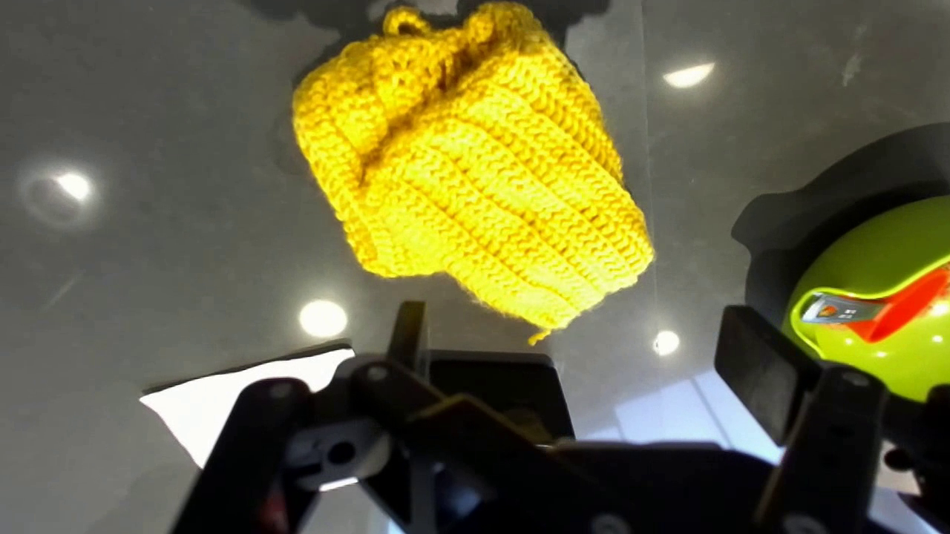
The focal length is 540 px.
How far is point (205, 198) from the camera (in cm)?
32.7
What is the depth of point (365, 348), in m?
0.397
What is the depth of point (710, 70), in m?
0.302
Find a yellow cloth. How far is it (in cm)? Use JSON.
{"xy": [456, 145], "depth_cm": 26.4}
